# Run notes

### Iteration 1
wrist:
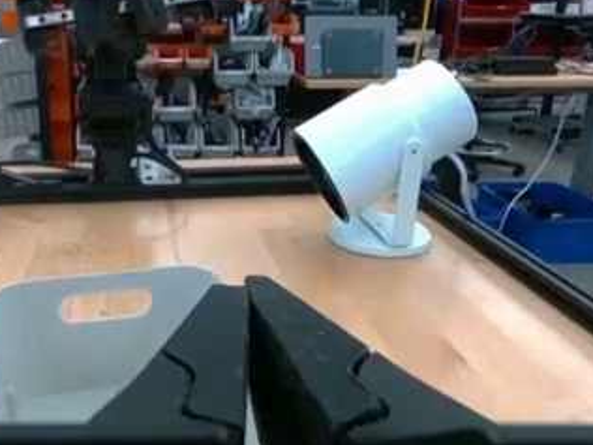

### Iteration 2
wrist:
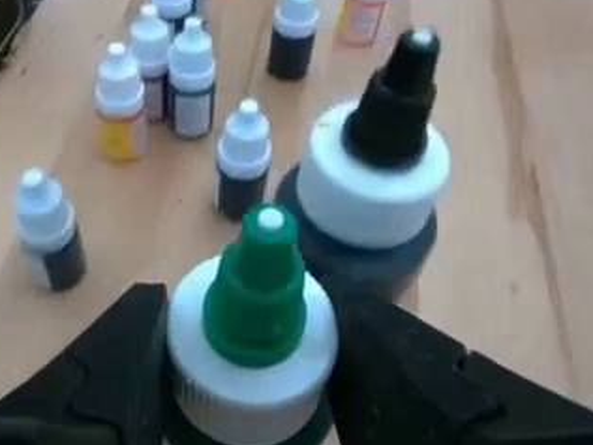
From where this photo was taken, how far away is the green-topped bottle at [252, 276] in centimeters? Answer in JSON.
{"value_cm": 8.0}
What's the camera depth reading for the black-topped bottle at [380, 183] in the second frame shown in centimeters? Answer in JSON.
{"value_cm": 11.5}
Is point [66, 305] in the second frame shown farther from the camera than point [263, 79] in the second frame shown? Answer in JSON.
{"value": false}
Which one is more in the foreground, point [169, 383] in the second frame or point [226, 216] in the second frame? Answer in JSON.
{"value": "point [169, 383] in the second frame"}
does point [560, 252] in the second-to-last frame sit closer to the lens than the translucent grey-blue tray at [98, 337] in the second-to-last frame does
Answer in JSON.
{"value": false}
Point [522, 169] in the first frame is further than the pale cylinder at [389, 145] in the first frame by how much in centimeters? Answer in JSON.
{"value_cm": 299.9}
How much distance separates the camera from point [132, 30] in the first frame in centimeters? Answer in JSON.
{"value_cm": 53.7}
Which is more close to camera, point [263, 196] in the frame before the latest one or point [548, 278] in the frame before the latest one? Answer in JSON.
{"value": "point [548, 278] in the frame before the latest one"}
